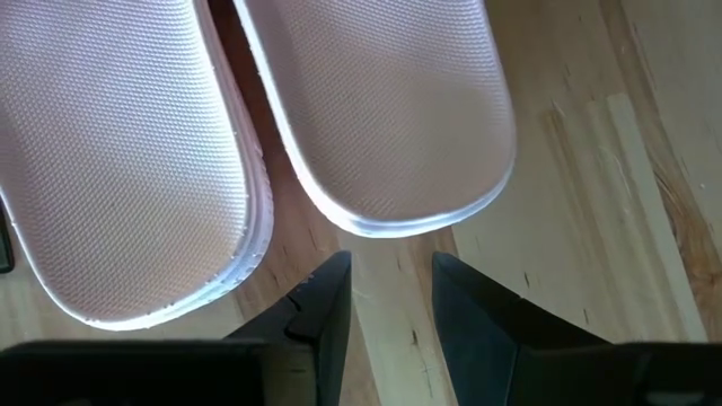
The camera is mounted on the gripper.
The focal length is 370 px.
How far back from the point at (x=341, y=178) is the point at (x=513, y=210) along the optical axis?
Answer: Roughly 3.3 cm
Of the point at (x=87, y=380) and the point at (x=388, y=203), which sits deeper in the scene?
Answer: The point at (x=388, y=203)
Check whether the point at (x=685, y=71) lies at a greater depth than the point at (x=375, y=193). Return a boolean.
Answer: True
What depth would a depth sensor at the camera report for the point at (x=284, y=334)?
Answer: Roughly 6.0 cm
